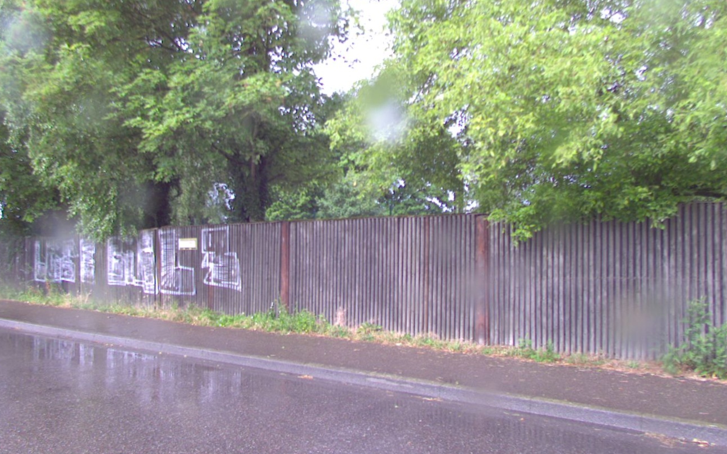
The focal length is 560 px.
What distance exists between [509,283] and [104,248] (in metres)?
11.0

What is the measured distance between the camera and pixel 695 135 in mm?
6200

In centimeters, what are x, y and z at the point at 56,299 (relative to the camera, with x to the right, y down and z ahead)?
(-888, 204, 1565)

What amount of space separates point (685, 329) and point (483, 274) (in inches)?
107

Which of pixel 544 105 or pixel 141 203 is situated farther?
pixel 141 203

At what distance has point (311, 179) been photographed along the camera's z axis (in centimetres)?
1372

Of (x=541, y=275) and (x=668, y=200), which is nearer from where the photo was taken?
(x=668, y=200)

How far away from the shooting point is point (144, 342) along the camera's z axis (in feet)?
44.0

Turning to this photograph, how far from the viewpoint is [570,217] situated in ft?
25.9

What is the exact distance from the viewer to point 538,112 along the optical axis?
19.2ft

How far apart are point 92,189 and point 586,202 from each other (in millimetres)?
10856

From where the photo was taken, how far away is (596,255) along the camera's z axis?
25.7 feet

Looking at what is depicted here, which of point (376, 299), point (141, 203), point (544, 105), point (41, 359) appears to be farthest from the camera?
point (41, 359)

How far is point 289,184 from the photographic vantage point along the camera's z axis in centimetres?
1677

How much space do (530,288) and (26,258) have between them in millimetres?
16579

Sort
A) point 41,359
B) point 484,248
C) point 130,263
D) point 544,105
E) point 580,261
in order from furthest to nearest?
1. point 41,359
2. point 130,263
3. point 484,248
4. point 580,261
5. point 544,105

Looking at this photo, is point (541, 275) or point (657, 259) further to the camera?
point (541, 275)

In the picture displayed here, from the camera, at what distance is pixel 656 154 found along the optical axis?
23.3ft

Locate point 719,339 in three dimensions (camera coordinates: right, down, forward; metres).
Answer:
(4.06, 1.25, 6.59)

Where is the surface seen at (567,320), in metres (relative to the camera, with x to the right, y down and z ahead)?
(2.85, 1.28, 7.96)

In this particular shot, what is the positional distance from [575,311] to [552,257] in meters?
0.81

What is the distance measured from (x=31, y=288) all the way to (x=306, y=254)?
11.9 meters

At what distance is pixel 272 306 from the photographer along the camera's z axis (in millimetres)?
10997
